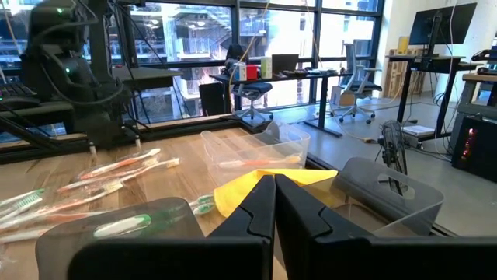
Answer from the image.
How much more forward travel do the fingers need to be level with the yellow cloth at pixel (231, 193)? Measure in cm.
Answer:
23.8 centimetres.
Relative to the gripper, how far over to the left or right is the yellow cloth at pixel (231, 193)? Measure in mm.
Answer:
Left 44 millimetres.
